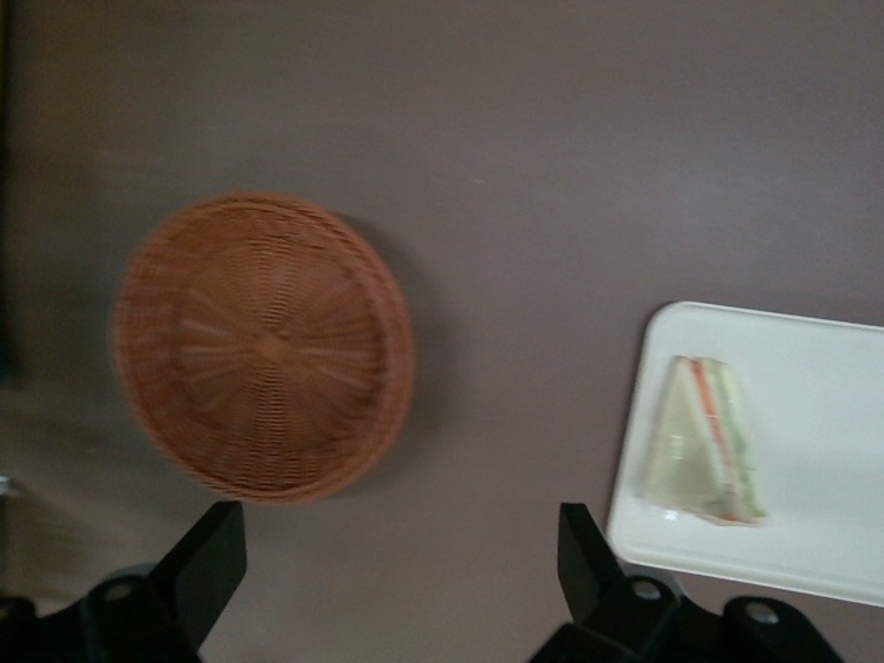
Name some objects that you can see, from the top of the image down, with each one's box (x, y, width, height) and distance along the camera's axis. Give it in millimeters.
brown wicker basket: [115, 193, 299, 310], 536 mm
white rectangular tray: [608, 302, 276, 304], 488 mm
wrapped triangle sandwich: [644, 356, 121, 169], 508 mm

